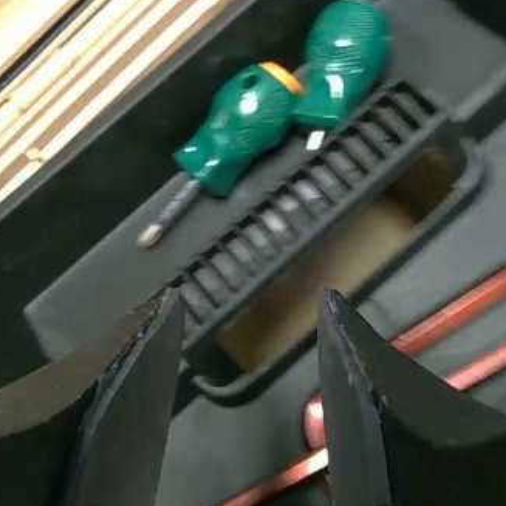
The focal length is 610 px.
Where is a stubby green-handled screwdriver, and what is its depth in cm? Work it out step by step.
Pixel: (248, 123)
Edges: (145, 247), (285, 72)
Size in pixels = sqrt((285 - 145)**2 + (247 - 72)**2) = 224 px
Physical size ~ 10.0 cm
Distance from the camera = focal length * physical size / size in pixels = 610 * 10.0 / 224 = 27.2 cm
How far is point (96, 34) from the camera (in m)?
0.253
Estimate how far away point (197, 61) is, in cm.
26.0
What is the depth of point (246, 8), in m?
0.258
